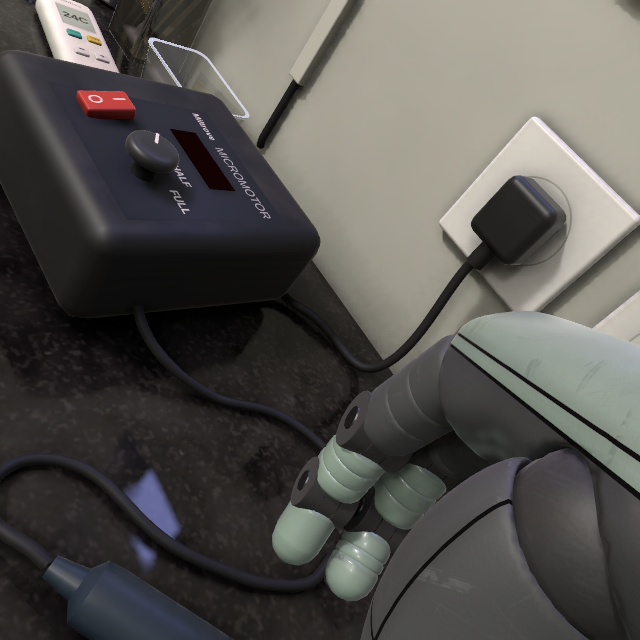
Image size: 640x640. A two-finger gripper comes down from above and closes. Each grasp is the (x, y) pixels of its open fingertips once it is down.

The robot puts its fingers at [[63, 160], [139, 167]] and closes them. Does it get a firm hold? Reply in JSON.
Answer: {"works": false, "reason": "finger_hits_object"}

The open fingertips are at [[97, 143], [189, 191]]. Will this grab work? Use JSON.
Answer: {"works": true}

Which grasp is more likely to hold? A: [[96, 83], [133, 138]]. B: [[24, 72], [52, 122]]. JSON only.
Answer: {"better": "A", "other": "misses"}

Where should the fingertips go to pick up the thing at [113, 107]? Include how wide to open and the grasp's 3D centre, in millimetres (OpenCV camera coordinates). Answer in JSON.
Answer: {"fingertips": [[90, 85], [119, 132]], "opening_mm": 38, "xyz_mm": [-112, -110, 313]}

